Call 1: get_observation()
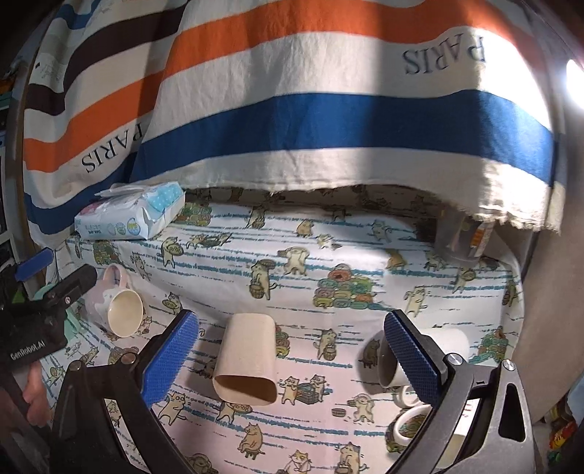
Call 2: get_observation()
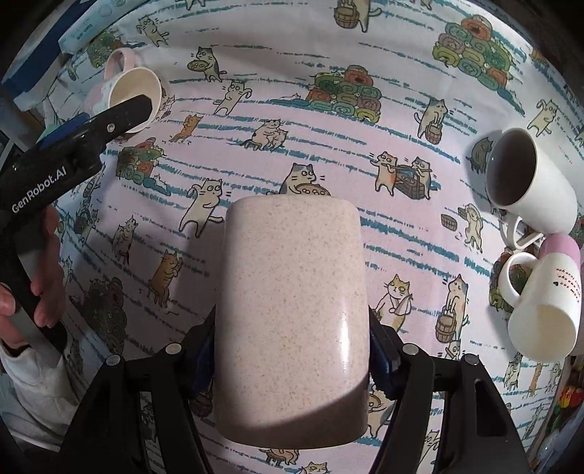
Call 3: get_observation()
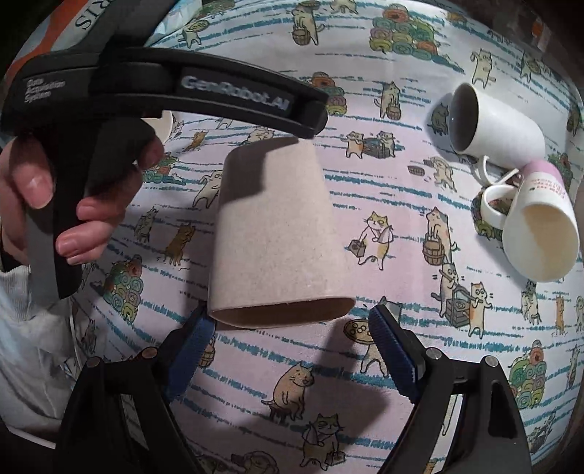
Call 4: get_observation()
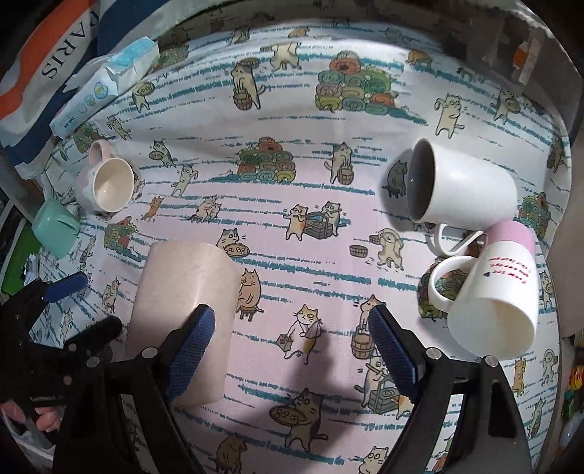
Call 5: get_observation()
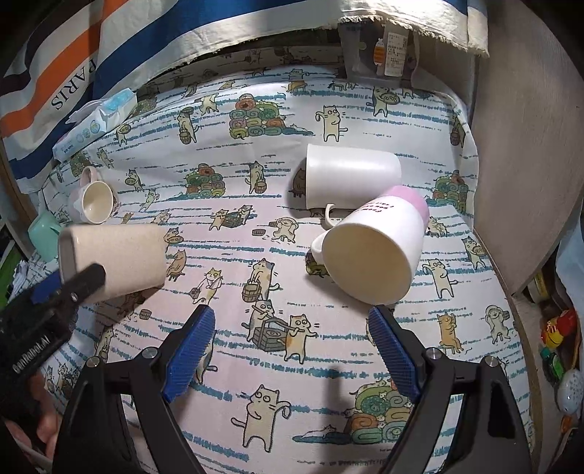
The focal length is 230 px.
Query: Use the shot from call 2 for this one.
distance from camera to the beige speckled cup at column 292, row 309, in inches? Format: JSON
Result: {"answer_in": 2.9}
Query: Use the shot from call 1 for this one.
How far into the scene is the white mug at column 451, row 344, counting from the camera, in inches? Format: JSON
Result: {"answer_in": 8.0}
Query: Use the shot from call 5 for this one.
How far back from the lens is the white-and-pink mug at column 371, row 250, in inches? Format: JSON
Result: {"answer_in": 5.9}
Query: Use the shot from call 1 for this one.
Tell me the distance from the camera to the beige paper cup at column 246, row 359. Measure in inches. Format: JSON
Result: {"answer_in": 8.1}
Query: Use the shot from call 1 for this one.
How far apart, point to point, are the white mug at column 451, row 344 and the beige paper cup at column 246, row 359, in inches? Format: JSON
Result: {"answer_in": 9.6}
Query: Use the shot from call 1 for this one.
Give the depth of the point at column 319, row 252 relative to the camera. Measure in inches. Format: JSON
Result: {"answer_in": 9.9}
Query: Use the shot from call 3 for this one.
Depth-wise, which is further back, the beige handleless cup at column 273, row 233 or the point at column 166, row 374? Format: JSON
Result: {"answer": "beige handleless cup at column 273, row 233"}
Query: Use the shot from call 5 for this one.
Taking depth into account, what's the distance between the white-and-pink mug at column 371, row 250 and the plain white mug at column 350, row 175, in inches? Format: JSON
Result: {"answer_in": 4.4}
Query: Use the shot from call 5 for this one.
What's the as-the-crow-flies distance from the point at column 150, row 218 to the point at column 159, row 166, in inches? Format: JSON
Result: {"answer_in": 3.4}
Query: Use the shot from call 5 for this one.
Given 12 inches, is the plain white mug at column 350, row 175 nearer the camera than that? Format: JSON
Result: {"answer": true}
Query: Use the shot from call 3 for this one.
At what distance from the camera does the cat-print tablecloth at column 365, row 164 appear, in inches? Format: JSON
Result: {"answer_in": 7.4}
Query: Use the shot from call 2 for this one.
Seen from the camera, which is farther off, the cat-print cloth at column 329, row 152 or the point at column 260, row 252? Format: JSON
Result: {"answer": "cat-print cloth at column 329, row 152"}
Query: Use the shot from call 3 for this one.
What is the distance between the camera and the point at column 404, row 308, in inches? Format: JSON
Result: {"answer_in": 5.1}
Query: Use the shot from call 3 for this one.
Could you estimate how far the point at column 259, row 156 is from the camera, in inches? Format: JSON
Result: {"answer_in": 4.8}
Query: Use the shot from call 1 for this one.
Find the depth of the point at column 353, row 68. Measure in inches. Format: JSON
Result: {"answer_in": 7.0}
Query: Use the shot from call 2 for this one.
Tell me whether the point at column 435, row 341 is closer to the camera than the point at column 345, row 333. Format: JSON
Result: {"answer": false}
